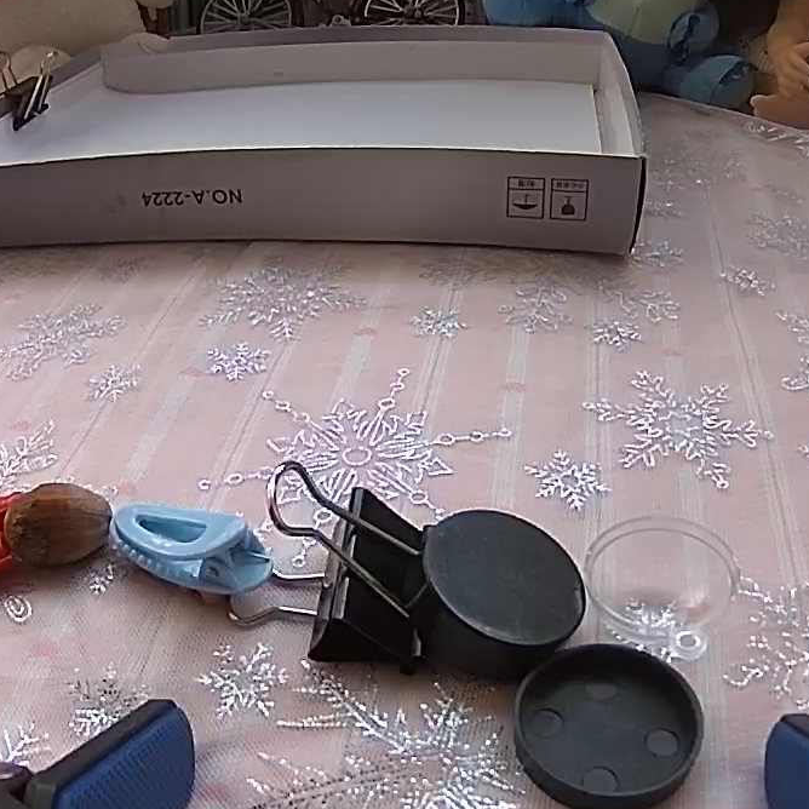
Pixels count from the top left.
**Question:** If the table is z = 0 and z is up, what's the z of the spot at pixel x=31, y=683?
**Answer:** Its height is 0.0 cm.

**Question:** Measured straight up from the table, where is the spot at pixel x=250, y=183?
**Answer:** It's 2.3 cm up.

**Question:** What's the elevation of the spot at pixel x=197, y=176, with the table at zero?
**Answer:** It's 2.7 cm up.

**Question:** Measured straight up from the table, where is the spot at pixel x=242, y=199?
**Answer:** Its height is 1.8 cm.

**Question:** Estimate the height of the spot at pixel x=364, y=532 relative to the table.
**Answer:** It's 1.5 cm up.

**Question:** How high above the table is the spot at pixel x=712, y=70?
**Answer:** Its height is 1.7 cm.

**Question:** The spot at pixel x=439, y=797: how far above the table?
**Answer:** It's 0.0 cm up.

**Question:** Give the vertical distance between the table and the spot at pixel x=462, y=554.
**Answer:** It's 1.5 cm up.

